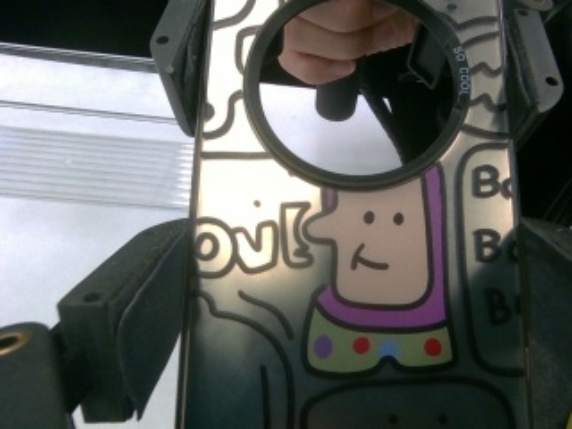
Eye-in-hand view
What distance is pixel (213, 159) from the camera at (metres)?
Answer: Roughly 0.088 m from the viewpoint.
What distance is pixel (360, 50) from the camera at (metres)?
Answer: Roughly 0.164 m from the viewpoint.
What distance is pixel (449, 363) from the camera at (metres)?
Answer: Roughly 0.077 m from the viewpoint.
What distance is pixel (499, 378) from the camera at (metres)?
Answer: Roughly 0.076 m from the viewpoint.
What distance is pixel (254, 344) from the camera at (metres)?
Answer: Roughly 0.080 m from the viewpoint.
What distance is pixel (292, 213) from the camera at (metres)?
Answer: Roughly 0.084 m from the viewpoint.
